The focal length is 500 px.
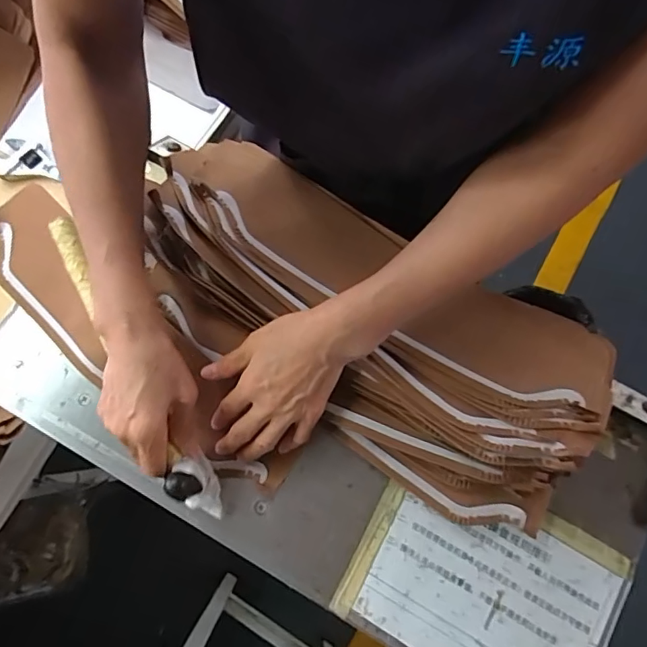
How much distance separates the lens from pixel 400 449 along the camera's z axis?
17.63 inches

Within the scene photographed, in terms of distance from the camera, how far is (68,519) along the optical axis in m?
0.89

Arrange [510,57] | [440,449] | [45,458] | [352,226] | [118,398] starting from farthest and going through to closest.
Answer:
1. [45,458]
2. [352,226]
3. [440,449]
4. [118,398]
5. [510,57]

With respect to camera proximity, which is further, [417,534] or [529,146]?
[417,534]

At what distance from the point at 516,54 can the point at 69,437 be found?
0.47 m

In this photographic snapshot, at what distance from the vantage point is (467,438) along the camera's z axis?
0.41 m

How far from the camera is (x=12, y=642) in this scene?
123.3cm

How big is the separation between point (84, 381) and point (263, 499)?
0.21 meters

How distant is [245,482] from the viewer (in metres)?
0.46

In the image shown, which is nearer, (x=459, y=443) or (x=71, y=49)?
(x=71, y=49)

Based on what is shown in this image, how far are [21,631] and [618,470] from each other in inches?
56.48

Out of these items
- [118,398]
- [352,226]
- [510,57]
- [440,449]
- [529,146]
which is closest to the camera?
[510,57]

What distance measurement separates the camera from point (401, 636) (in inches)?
17.27

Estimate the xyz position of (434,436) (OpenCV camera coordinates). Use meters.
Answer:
(0.094, 0.096, 0.428)

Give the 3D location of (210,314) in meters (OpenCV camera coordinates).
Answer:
(-0.105, -0.008, 0.466)

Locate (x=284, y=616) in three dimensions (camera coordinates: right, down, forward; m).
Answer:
(-0.097, 0.723, 1.239)

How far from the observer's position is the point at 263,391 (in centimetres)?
40.3

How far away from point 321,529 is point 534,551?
19.5 centimetres

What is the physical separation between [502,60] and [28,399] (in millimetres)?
481

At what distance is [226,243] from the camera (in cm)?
45.1

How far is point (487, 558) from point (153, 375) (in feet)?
1.10

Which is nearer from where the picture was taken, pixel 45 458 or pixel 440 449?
pixel 440 449

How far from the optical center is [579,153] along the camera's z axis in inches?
12.42
